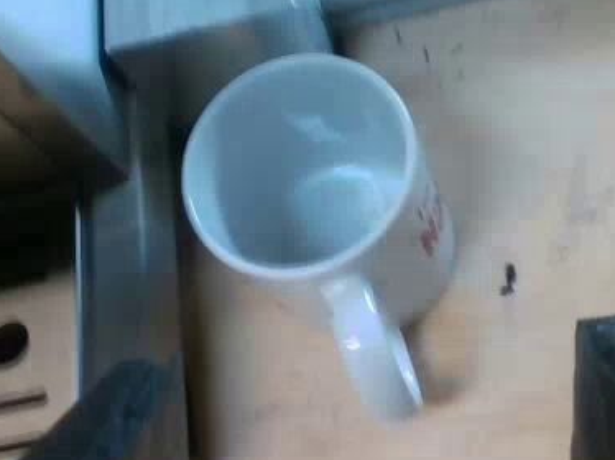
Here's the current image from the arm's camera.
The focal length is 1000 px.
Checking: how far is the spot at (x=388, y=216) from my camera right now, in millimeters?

322 millimeters

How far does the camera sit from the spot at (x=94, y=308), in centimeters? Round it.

38 centimeters

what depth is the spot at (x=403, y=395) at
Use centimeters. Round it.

35 centimeters

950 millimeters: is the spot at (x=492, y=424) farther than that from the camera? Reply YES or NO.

NO

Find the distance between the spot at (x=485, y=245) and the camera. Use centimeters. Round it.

41 centimeters

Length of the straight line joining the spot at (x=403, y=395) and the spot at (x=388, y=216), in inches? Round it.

3 inches

